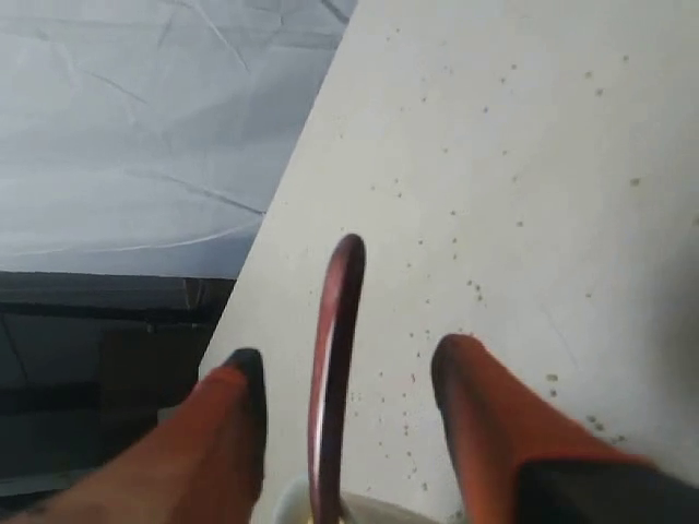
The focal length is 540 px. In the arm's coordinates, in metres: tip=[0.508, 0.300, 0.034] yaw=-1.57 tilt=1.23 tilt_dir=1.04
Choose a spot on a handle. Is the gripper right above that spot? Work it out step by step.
Handle: at (336, 329)
Where the gripper would land: (552, 382)
Error right in the picture ≈ 0.022 m (measured in the arm's xy plane; from this camera angle, the point appears left of the landing spot)
Error up in the picture ≈ 0.014 m
Picture right, in the arm's axes = (cos(yaw), sin(yaw)) = (cos(-1.57), sin(-1.57)) = (0.001, -1.000)
Picture up, in the arm's axes = (-sin(yaw), cos(yaw)) = (1.000, 0.001)
Move = error right · picture right + error up · picture up = 0.022 · (0.001, -1.000) + 0.014 · (1.000, 0.001) = (0.014, -0.022) m
New position = tip + move = (0.508, 0.300) + (0.014, -0.022) = (0.522, 0.278) m
Length of the move = √(0.014² + (-0.022)²) = 0.026 m
Lined up (within 0.02 m)? 0.026 ≥ 0.02, so no
